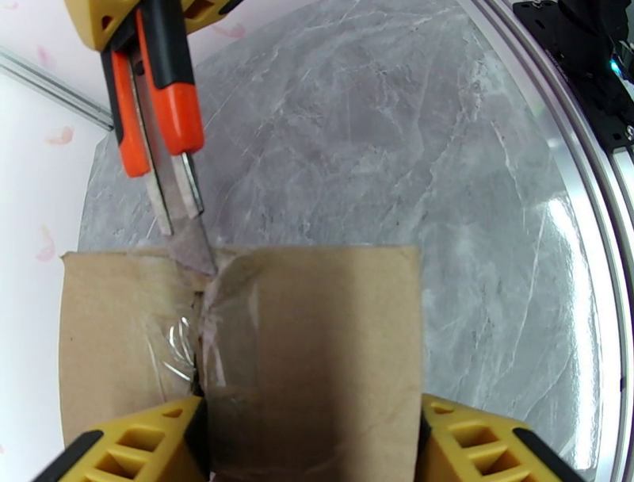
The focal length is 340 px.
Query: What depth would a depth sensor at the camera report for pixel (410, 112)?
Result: I'd say 26.4 cm.
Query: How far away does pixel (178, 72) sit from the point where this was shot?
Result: Roughly 7.8 cm.
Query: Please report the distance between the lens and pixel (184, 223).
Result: Maybe 9.3 cm.
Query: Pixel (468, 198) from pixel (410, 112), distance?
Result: Around 9.4 cm.
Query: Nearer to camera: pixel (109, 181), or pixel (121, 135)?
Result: Pixel (121, 135), I think.
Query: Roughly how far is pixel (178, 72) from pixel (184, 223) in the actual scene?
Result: Around 4.4 cm.
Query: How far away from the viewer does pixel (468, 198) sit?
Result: About 22.6 cm from the camera.
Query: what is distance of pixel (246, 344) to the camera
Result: Its depth is about 7.8 cm.
